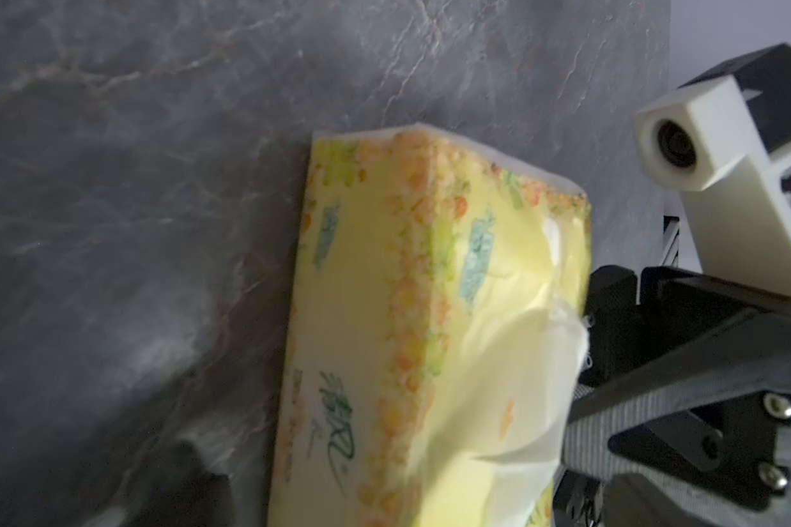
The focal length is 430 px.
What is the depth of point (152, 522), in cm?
7.8
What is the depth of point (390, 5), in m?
0.127
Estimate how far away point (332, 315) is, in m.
0.097
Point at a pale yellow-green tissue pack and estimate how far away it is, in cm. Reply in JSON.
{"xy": [437, 342], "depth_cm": 8.5}
